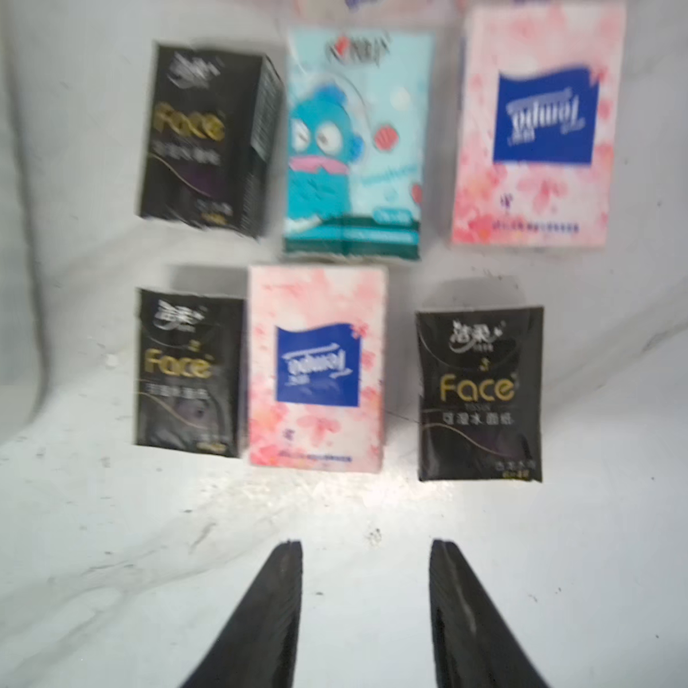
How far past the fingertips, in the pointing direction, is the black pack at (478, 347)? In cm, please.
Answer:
6.4
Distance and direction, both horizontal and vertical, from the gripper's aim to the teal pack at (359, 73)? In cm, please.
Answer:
0.4 left, 10.6 up
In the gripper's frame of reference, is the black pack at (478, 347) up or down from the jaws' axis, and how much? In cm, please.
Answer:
2.4 up
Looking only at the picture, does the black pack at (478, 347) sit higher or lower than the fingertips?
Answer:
higher
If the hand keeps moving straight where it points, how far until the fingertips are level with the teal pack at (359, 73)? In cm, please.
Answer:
9.3
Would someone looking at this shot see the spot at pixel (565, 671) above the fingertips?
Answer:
no
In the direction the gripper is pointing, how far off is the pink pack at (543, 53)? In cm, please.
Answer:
9.1
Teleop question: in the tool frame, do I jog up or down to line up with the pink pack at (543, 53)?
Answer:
up
